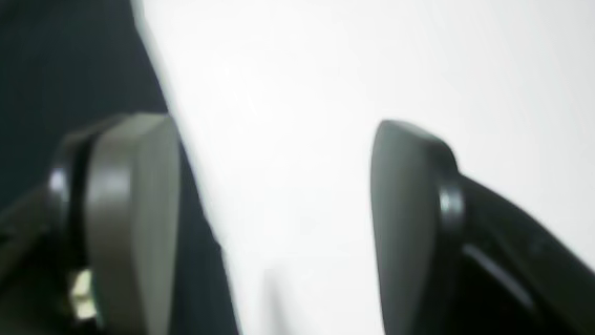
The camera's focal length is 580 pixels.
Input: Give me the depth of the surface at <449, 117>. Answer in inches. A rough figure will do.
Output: 12
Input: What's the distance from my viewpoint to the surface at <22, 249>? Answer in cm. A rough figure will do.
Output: 8
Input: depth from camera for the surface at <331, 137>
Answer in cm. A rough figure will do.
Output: 27
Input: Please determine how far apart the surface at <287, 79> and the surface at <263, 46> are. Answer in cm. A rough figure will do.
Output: 2
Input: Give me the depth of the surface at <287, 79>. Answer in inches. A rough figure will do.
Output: 11
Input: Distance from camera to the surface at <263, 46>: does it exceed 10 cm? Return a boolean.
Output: true
